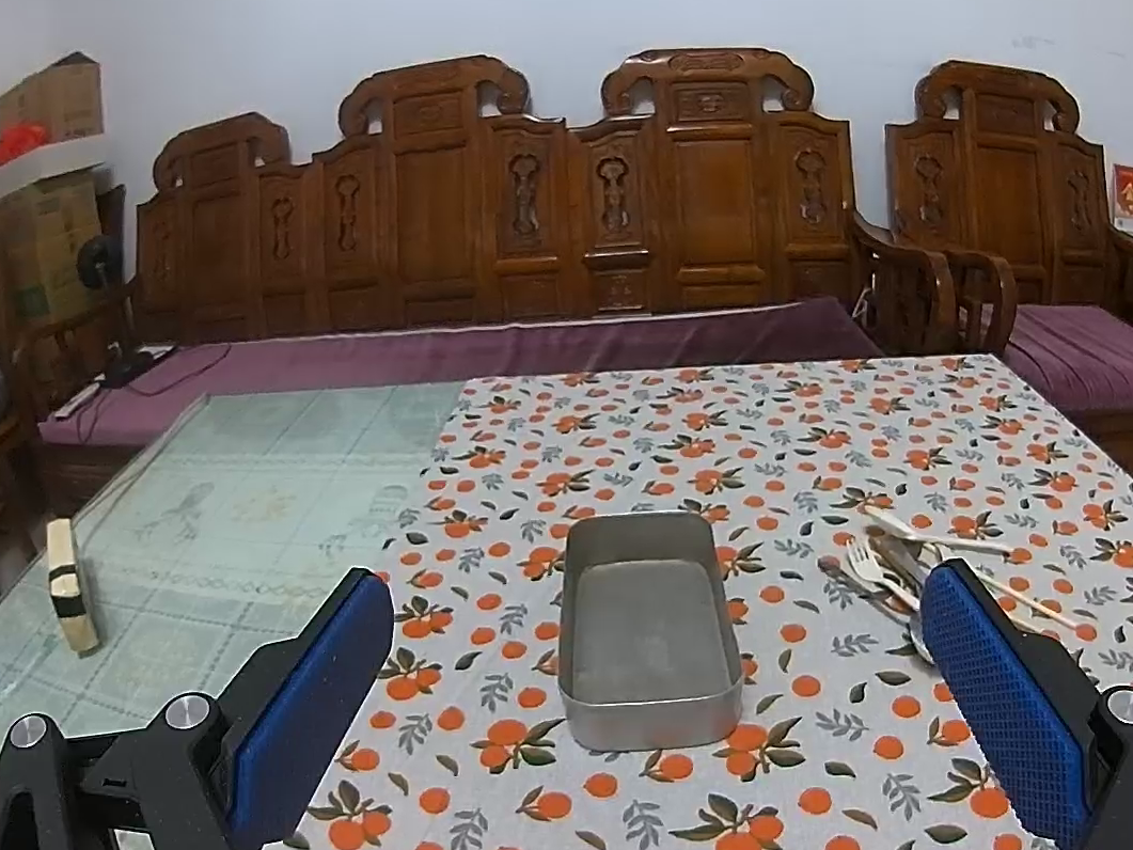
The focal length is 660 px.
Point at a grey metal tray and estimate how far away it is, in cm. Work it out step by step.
Pixel: (649, 664)
Opposite edges: (561, 635), (732, 626)
Apparent span = √((732 − 561)² + (635 − 626)²) = 171 px
Physical span ≈ 13.3 cm
Depth = focal length × physical span ÷ apparent span = 660 × 13.3 ÷ 171 = 51.3 cm
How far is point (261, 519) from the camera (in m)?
0.66
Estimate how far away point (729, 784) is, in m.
0.37
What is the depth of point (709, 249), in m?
1.57
